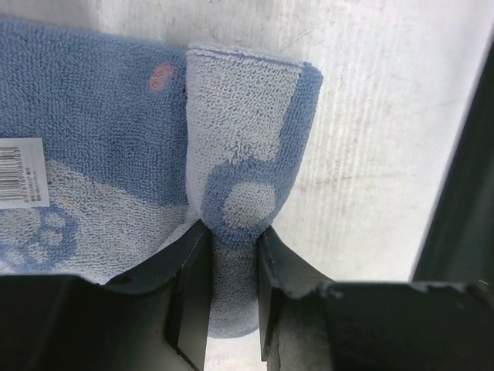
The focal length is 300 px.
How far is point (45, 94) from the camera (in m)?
0.118
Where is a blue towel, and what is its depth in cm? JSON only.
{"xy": [108, 108], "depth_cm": 12.5}
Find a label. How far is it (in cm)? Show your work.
Position in the image: (21, 171)
Opposite edges: (22, 138), (24, 208)
Apparent span = √((24 − 22)² + (208 − 138)²) = 70 px
True span ≈ 3.1 cm
Distance from the camera = focal length × true span / apparent span = 300 × 3.1 / 70 = 13.3 cm
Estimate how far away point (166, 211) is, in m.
0.149
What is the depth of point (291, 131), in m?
0.110
